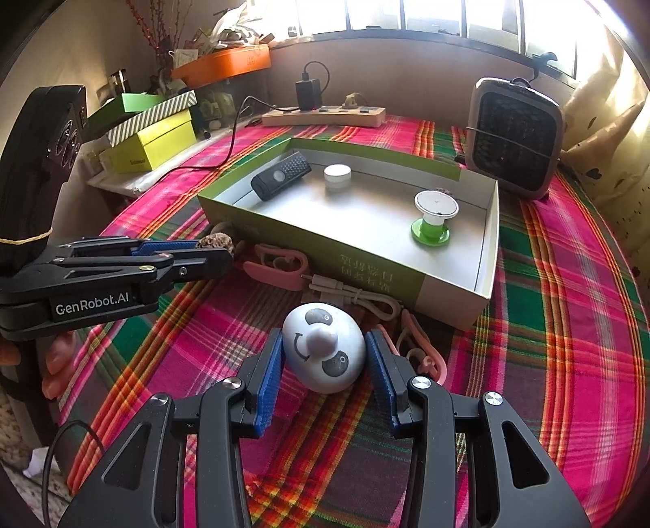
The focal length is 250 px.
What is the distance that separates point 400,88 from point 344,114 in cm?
20.0

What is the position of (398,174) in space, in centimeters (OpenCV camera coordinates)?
(7.8, -10.1, 23.5)

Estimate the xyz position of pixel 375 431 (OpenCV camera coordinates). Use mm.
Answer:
(26, 78, 104)

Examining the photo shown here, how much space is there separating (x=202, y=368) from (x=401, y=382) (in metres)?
0.12

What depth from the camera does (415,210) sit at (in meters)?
0.21

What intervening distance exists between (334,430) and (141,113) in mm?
584

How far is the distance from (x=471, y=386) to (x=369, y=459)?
0.07 m

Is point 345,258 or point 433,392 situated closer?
point 433,392

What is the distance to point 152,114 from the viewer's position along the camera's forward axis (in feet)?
1.13

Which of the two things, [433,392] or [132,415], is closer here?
[433,392]

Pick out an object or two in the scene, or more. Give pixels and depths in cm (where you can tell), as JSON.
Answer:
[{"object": "small grey heater", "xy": [514, 144], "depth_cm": 18.4}, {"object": "white panda-faced toy", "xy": [323, 351], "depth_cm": 10.2}, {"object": "coiled white cable", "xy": [354, 297]}]

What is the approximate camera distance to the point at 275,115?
444 mm

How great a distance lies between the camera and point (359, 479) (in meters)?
0.09

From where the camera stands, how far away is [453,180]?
206 millimetres

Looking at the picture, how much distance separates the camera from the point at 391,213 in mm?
209

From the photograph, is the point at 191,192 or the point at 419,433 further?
the point at 191,192

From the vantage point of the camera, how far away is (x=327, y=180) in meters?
0.23

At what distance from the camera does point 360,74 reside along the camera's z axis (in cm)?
45.8
